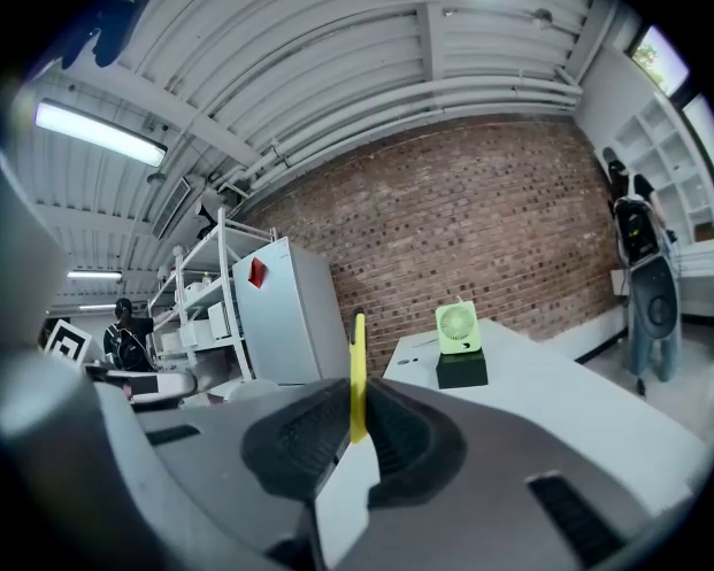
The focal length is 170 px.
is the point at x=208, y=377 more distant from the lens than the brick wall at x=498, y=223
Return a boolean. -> True
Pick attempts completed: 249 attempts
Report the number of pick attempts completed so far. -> 249 attempts
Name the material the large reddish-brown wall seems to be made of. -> Brick
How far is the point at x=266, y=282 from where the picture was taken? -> Roughly 976 mm
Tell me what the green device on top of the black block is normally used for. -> It is normally used to blow air and keep people cool.
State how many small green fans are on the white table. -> One
